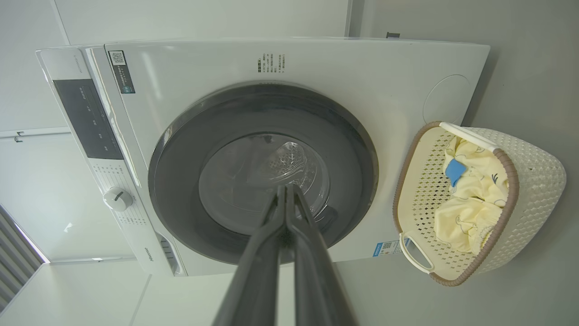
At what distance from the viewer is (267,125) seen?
15.50 inches

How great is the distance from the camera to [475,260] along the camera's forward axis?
0.352 meters

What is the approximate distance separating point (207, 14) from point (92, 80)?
23.11 inches

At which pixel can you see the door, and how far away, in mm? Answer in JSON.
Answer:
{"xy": [181, 159], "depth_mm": 408}

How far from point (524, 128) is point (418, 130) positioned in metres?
0.172

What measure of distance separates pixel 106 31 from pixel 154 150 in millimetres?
693

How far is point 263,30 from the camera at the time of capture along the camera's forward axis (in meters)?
0.826

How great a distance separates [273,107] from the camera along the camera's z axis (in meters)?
0.367

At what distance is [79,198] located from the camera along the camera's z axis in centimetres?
104.6

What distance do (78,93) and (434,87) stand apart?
0.621 meters

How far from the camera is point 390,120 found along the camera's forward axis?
1.476 ft

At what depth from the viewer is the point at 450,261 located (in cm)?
44.2

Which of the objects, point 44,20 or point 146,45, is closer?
point 146,45

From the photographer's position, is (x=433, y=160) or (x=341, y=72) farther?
(x=433, y=160)

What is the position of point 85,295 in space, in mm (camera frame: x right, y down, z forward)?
(-1046, 688, 1104)

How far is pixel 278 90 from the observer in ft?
1.140

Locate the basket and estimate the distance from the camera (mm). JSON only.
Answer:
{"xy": [533, 181], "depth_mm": 298}

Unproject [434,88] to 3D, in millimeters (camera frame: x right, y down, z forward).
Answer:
(283, -142, 428)

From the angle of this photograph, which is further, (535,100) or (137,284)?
(137,284)
